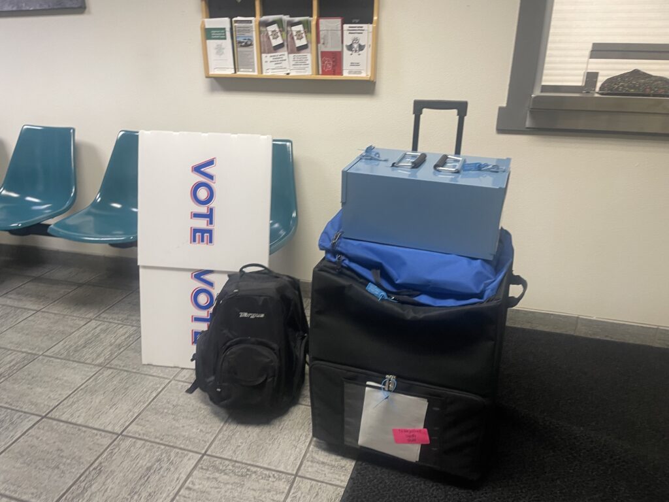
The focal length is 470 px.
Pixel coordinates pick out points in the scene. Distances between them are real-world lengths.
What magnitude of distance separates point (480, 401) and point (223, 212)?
1123mm

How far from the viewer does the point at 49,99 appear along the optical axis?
2494 millimetres

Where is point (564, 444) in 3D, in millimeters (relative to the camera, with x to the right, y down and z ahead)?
(748, 631, 1535)

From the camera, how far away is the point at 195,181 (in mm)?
1799

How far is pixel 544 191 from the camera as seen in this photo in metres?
2.00

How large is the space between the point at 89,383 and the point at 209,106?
1.34m

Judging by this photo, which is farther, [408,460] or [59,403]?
[59,403]

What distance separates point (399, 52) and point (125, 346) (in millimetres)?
1711

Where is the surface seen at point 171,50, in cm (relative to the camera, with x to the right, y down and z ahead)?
(-77, -95, 222)

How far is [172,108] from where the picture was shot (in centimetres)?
233

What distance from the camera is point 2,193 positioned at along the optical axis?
8.47 ft

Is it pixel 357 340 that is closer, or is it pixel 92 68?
pixel 357 340

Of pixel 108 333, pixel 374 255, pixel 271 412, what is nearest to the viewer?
pixel 374 255

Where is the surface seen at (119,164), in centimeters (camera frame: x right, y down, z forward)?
(-110, -44, 240)

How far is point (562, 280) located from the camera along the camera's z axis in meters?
2.11

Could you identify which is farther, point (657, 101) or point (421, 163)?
point (657, 101)

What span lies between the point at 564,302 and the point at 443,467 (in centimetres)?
116

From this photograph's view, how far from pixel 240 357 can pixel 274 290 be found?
244 mm

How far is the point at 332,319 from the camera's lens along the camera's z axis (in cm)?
133

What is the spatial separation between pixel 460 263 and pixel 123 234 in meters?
1.52

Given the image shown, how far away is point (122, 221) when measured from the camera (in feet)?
7.43

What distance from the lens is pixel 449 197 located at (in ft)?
3.97

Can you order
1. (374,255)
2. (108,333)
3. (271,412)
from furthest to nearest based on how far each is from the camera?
(108,333)
(271,412)
(374,255)
